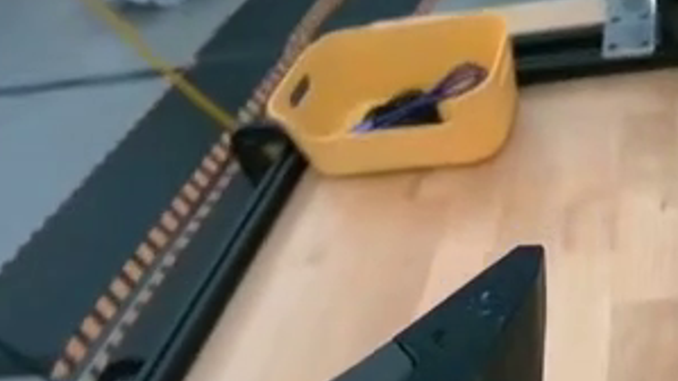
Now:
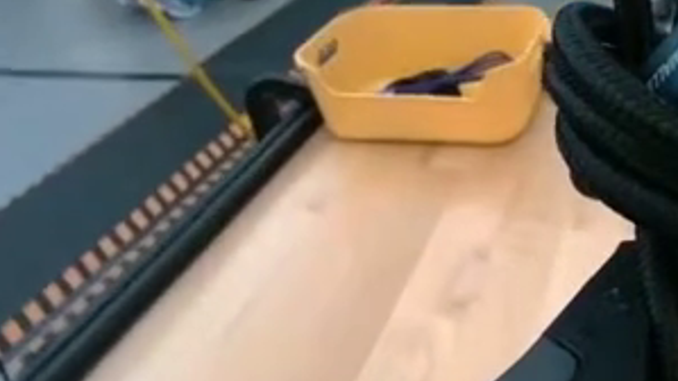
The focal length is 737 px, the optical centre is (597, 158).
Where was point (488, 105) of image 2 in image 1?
[465, 125]
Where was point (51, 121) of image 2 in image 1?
[66, 134]
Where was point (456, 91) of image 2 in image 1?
[433, 113]
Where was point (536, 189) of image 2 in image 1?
[524, 209]
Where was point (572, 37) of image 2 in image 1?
moved
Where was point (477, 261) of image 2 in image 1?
hidden
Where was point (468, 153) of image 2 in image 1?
[454, 174]
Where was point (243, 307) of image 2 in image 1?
[261, 379]
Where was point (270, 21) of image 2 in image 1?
out of view
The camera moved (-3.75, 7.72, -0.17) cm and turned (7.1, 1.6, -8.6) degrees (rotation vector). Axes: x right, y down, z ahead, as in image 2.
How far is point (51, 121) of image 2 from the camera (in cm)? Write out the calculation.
Same point in image 1: (66, 134)
Lens distortion: too large to triangulate
Estimated depth ≈ 260.2 cm
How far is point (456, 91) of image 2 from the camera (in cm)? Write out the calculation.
Same point in image 1: (433, 113)
Lens distortion: small
Without the rotation = (433, 113) rotated by (-7.1, -1.6, 8.6) degrees = (413, 178)
Disparity in y = 178 − 91 = 87 px
Pixels from centre = 178 − 158 = 20 px
Depth = (focal length × move down − pixels from centre × move ahead) ÷ disparity = (737 × 7.72 − 20 × (-0.17)) ÷ 87 = (5689.64 − (-3.4)) ÷ 87 = 5693.04 ÷ 87 = 65.4 cm
